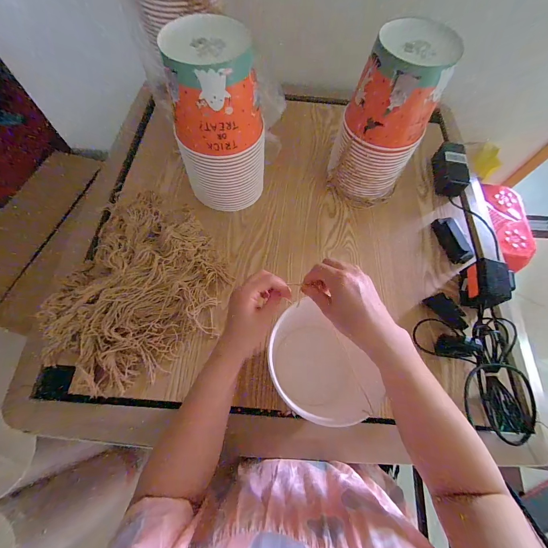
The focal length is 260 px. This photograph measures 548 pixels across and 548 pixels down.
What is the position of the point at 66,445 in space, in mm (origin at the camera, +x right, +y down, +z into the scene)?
(-477, 395, 607)

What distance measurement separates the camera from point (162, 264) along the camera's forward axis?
46.8 cm

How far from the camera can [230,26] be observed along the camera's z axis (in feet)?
1.31

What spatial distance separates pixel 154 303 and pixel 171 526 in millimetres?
298

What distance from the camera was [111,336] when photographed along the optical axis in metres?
0.43

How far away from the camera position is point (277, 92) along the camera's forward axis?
0.69m

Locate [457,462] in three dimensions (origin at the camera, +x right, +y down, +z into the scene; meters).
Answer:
(0.197, 0.203, 0.283)

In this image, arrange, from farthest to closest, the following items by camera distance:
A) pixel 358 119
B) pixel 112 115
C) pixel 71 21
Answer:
pixel 112 115 > pixel 71 21 > pixel 358 119

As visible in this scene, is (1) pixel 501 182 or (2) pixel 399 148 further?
(1) pixel 501 182

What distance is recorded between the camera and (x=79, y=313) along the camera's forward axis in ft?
1.39

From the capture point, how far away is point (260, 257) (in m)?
0.55

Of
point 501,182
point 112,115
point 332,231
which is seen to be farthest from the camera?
point 501,182

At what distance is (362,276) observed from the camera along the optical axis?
0.990 ft

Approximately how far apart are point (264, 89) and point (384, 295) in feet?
1.89

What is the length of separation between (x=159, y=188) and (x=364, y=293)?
530mm

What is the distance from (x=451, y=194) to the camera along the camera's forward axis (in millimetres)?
629

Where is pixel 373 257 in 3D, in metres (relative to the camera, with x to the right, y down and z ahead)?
(0.213, -0.035, 0.563)

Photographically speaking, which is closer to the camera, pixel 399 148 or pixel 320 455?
pixel 320 455

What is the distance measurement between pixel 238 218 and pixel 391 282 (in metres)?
0.35

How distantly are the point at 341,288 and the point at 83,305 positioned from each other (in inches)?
16.25

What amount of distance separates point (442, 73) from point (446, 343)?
443 mm

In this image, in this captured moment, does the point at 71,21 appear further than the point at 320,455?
Yes

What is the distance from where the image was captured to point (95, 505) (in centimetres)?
62.1
